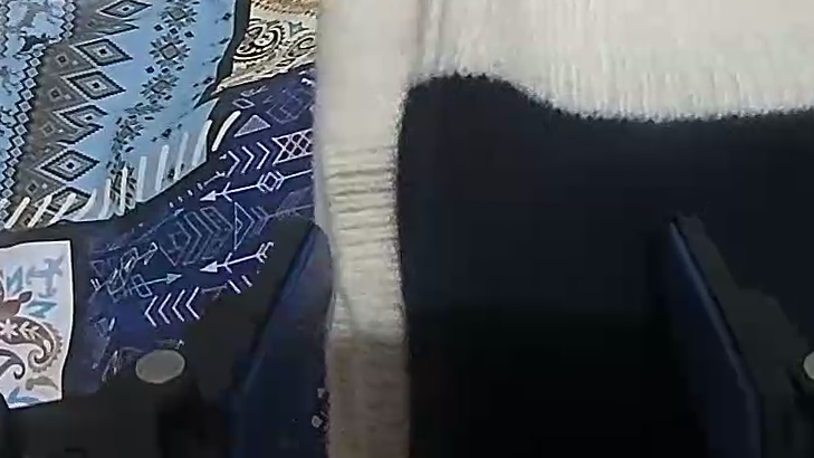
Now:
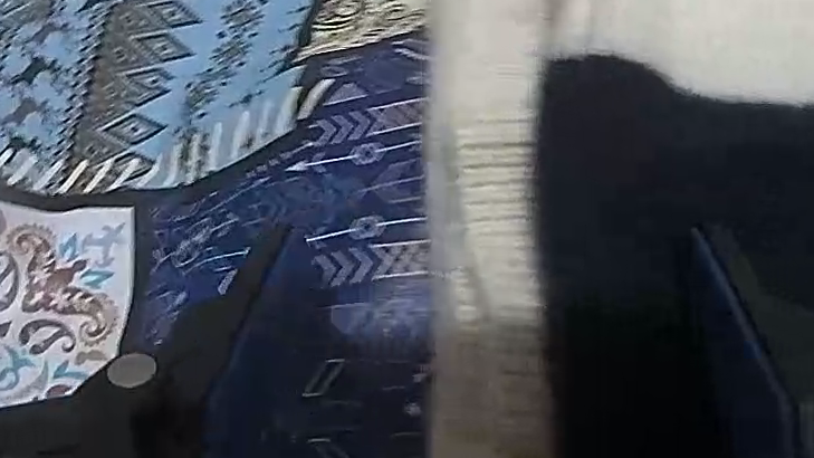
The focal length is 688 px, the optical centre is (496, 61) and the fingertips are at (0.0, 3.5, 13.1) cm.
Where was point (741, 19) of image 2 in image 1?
[607, 35]
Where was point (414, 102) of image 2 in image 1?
[310, 131]
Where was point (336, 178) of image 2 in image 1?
[244, 206]
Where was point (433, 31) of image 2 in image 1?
[319, 64]
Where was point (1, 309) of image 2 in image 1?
out of view
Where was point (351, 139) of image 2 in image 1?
[257, 168]
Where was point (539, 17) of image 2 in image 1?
[412, 45]
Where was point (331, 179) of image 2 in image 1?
[239, 207]
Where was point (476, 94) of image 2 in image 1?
[350, 124]
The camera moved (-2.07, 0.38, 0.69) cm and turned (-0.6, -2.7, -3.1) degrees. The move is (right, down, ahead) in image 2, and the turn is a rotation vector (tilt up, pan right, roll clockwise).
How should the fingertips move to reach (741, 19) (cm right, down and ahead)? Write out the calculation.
Same point in image 1: (607, 35)
Lens distortion: too large to triangulate
Estimated depth ≈ 14.3 cm
Right of the camera ≈ 5.4 cm
Down from the camera ≈ -0.9 cm
From the fingertips = (right, down, depth) - fingertips = (5.4, -0.9, 14.3) - (0.0, 3.5, 13.1) = (5.4, -4.4, 1.2) cm
Between the fingers? no
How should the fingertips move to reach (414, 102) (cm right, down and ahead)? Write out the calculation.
Same point in image 1: (310, 131)
Lens distortion: small
With the camera's turn undone = (310, 131) rotated by (0.6, 2.7, 3.1) degrees = (341, 114)
Parallax in x = 341 - 414 = -73 px
Pixels from centre = 341 - 496 = -155 px
Depth = (focal length · move right - pixels from centre · move ahead) / parallax = (688 · (-2.07) - (-155) · 0.69) / (-73) = (-1424.16 - (-106.95)) / (-73) = -1317.21 / (-73) = 18.0 cm
Right of the camera = (x - centre x) · depth / focal length = (414 - 496) · 18.0 / 688 = -2.1 cm
Down from the camera = (y - centre y) · depth / focal length = (102 - 61) · 18.0 / 688 = 1.1 cm
From the fingertips = (right, down, depth) - fingertips = (-2.1, 1.1, 18.0) - (0.0, 3.5, 13.1) = (-2.1, -2.4, 4.9) cm
Between the fingers? no
